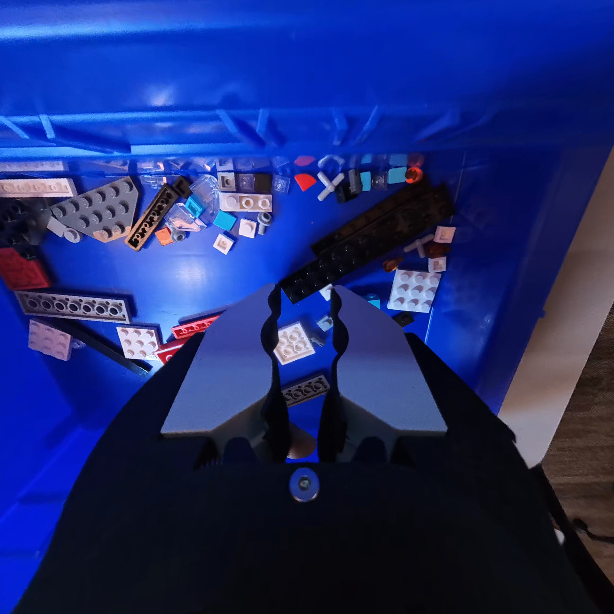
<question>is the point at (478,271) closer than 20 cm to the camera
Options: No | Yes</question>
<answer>Yes</answer>
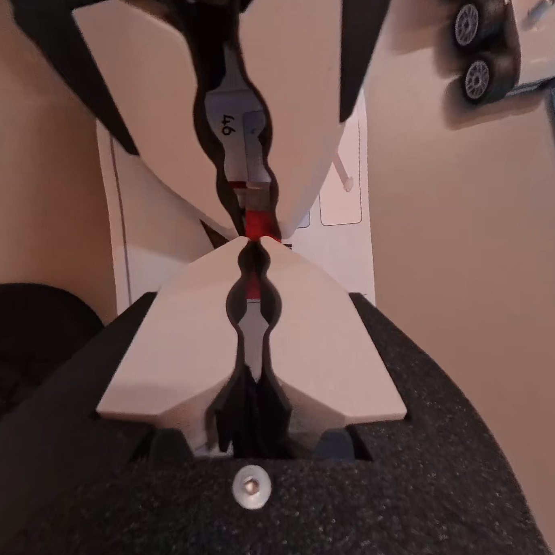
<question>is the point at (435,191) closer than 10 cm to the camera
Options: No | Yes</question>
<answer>No</answer>
